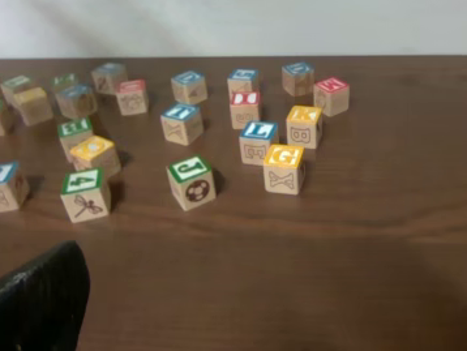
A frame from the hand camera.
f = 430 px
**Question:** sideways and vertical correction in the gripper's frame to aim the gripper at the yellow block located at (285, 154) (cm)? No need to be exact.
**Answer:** Left: 1 cm, then down: 11 cm.

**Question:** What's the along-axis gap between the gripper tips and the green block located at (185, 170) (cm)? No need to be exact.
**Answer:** 23 cm.

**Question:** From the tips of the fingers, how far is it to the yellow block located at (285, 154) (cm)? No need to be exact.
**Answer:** 26 cm.

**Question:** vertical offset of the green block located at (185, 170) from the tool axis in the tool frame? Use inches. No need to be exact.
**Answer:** Down: 4 in.

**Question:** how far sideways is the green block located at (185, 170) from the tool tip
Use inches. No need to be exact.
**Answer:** Left: 3 in.

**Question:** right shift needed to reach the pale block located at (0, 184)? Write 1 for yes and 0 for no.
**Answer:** 0

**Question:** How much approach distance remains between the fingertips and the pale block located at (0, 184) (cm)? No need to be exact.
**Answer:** 22 cm.

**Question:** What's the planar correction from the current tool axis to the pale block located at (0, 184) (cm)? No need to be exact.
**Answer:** Left: 24 cm, then down: 12 cm.

